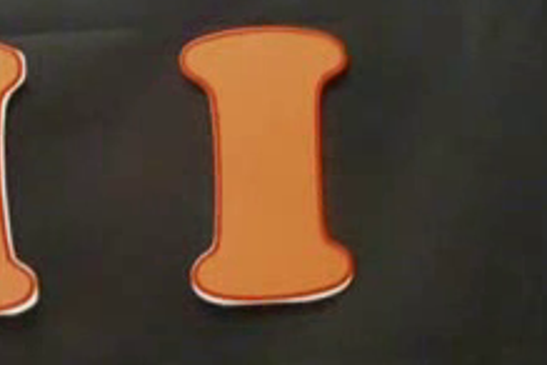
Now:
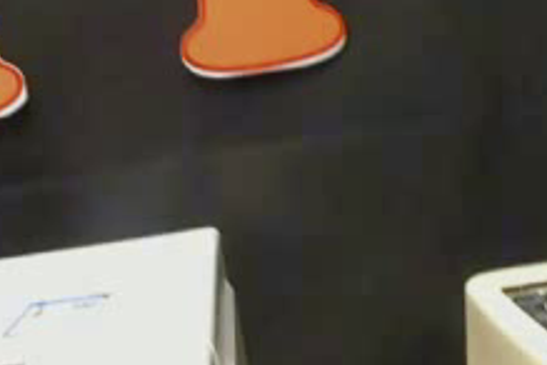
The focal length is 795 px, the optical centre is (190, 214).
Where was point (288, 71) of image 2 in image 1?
[292, 304]
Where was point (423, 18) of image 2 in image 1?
[429, 260]
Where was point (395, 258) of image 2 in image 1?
out of view
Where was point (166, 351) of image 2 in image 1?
out of view
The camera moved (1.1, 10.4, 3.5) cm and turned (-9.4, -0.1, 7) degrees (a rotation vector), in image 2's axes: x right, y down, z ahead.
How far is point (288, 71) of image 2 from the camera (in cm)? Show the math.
Same point in image 1: (292, 304)
Lens distortion: too large to triangulate
Estimated depth ≈ 72.1 cm
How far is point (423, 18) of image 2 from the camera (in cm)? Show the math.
Same point in image 1: (429, 260)
Lens distortion: too large to triangulate
Estimated depth ≈ 71.0 cm
